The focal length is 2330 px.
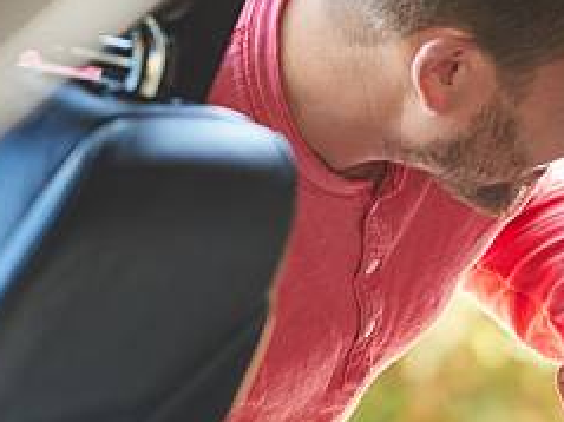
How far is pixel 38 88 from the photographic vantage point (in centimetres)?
138

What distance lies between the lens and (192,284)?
4.42 ft

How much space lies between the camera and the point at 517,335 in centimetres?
149

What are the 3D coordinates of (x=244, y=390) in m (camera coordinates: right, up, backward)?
(-0.02, -0.11, -1.40)

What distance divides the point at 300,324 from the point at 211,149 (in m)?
0.13

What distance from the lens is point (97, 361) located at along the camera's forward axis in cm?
135

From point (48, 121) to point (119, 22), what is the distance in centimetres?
7

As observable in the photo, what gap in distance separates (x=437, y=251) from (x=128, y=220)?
0.73ft

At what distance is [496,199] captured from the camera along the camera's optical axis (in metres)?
1.46

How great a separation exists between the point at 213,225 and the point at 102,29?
134mm

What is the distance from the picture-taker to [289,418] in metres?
1.41

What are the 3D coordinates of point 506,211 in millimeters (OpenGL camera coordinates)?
(142, 0, -1469)

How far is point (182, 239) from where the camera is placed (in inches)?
53.2

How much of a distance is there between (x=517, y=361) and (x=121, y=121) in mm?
311

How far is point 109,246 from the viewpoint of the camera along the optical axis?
134cm

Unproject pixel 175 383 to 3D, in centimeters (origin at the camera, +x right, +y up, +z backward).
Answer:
(-6, -10, -136)

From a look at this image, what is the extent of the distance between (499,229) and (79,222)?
0.29 meters

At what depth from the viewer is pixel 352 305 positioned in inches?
56.1
